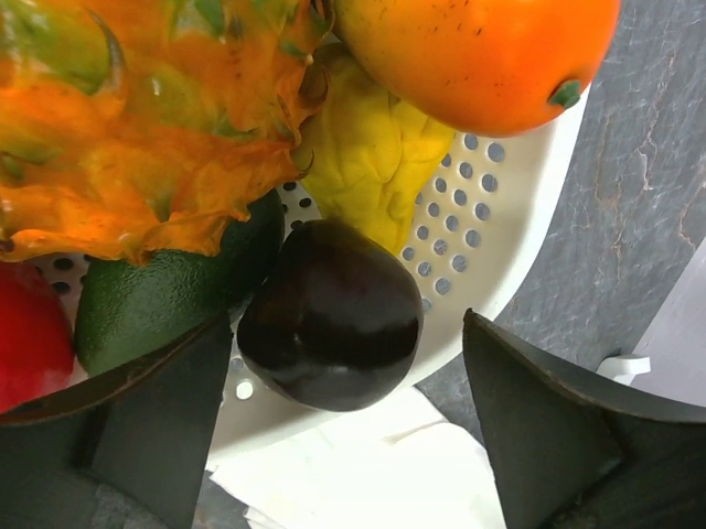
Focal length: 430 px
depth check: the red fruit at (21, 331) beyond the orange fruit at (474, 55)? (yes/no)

yes

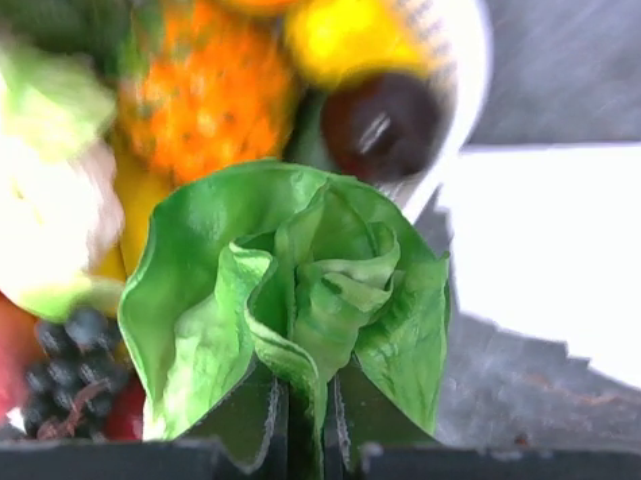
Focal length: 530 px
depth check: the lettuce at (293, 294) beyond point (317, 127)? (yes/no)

no

